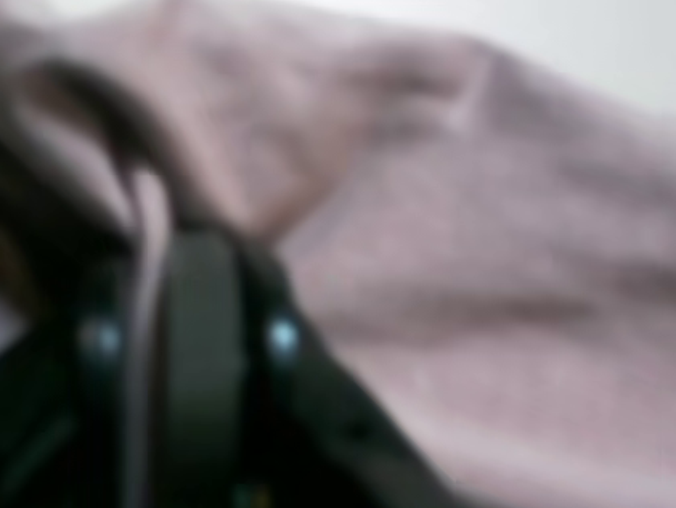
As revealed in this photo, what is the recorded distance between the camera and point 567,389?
13.8 cm

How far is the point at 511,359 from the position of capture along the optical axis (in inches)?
5.39

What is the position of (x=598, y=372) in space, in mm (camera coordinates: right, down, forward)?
(38, 18, 140)

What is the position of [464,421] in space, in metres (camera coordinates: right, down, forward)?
(0.018, 0.025, 0.133)

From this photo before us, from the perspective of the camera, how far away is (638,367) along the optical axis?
0.463 feet

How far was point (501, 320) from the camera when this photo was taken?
0.14 m

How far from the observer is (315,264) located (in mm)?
130

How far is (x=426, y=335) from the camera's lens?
0.13 m

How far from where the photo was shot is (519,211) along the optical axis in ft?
0.45

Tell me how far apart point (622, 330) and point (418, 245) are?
0.03 metres

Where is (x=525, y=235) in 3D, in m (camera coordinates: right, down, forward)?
(0.027, -0.002, 0.138)

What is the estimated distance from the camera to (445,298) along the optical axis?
0.13 meters

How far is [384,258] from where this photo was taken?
0.434 ft
